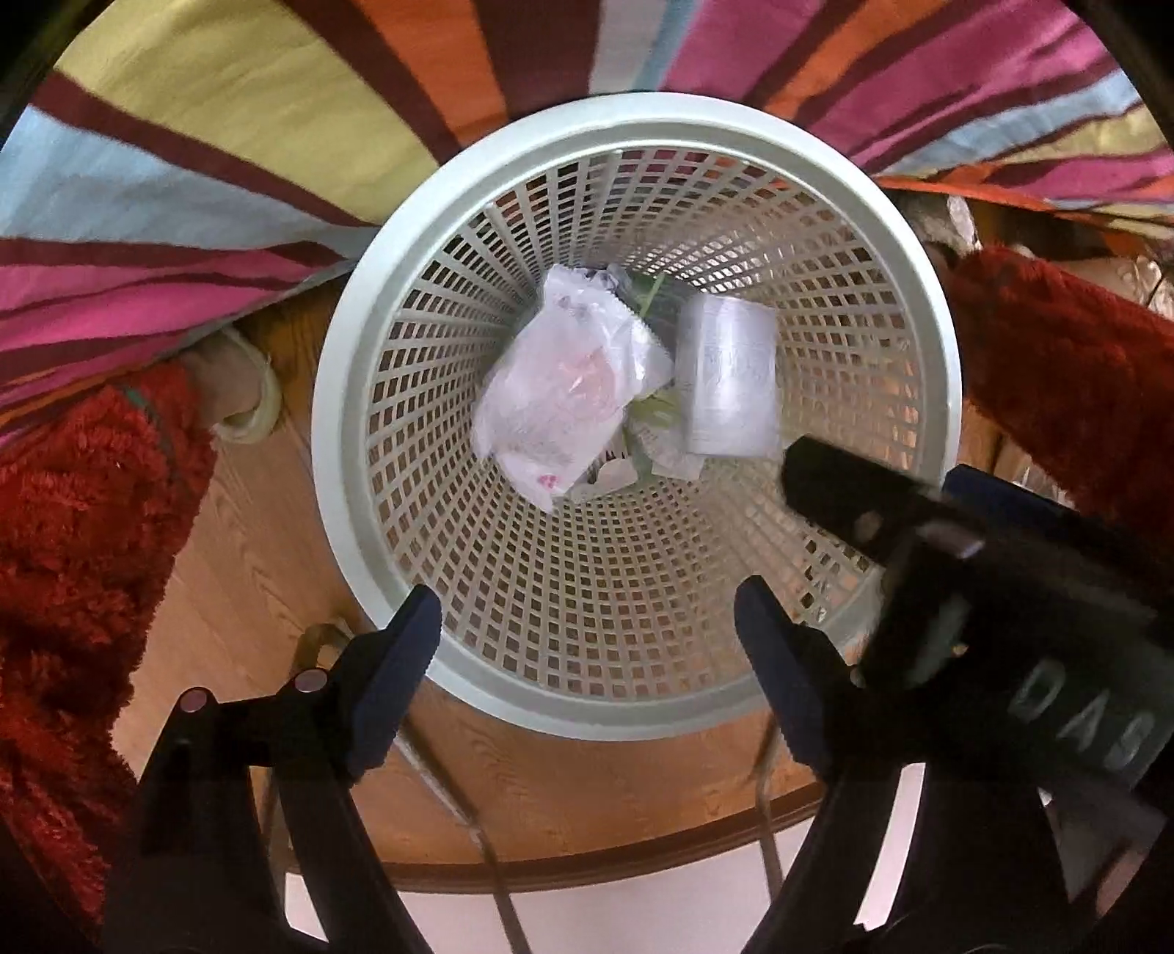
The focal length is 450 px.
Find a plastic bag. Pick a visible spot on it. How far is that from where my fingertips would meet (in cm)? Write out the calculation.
Where the fingertips would meet: at (585, 594), depth: about 13.1 cm
Plastic bag: at (556, 395), depth: about 23.0 cm
Ahead = object depth - fingertip depth = 23.0 - 13.1 = 9.9 cm
Right of the fingertips: about -1.5 cm
Down from the fingertips: about -7.7 cm
Distance = sqrt(ahead^2 + right^2 + down^2) = sqrt(9.9^2 + (-1.5)^2 + (-7.7)^2) = 12.6 cm
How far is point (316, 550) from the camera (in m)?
0.374
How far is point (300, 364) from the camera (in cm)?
31.6
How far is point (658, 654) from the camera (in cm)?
21.5
